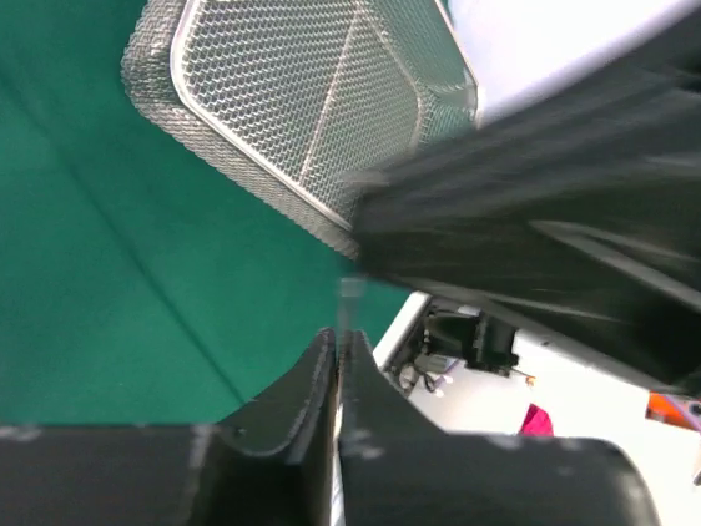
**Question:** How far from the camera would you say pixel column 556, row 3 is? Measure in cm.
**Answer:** 60.9 centimetres

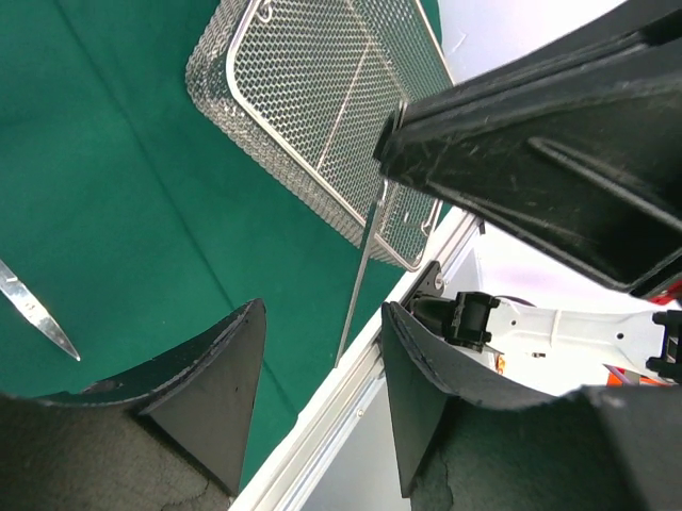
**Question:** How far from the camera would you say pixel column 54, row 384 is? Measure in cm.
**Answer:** 27.4 centimetres

